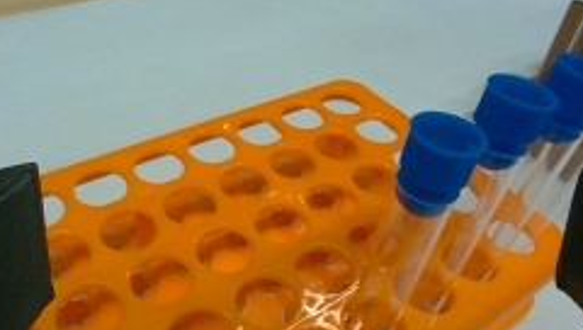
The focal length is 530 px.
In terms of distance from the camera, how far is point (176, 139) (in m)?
0.202

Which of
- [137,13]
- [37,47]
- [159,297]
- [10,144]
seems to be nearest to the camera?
[159,297]

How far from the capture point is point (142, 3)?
391 mm

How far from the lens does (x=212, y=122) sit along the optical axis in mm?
213

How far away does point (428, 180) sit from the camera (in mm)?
112

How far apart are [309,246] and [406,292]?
39 millimetres

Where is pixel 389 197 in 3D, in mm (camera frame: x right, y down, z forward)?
(36, 12, 197)

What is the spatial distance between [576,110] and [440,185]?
0.048 meters

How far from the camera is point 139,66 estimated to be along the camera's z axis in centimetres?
32.5

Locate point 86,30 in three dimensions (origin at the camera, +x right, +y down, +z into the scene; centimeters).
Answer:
(-14.1, -9.3, 35.0)

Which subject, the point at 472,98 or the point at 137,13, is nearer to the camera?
the point at 472,98

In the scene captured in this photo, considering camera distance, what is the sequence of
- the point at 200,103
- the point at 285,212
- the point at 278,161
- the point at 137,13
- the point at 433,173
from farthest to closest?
the point at 137,13, the point at 200,103, the point at 278,161, the point at 285,212, the point at 433,173

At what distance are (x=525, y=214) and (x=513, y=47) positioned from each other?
0.293 m

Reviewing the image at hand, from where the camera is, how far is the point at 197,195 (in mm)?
185

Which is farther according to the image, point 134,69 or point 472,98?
point 472,98

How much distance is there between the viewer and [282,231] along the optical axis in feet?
0.597

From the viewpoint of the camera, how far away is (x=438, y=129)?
4.53 inches

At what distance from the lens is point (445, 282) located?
0.541 feet

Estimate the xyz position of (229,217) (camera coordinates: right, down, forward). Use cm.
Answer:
(-2.1, 1.8, 17.7)

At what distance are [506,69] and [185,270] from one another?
0.310 m

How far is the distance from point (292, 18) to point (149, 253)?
0.935 feet

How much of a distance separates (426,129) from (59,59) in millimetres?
275

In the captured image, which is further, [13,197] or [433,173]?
[433,173]
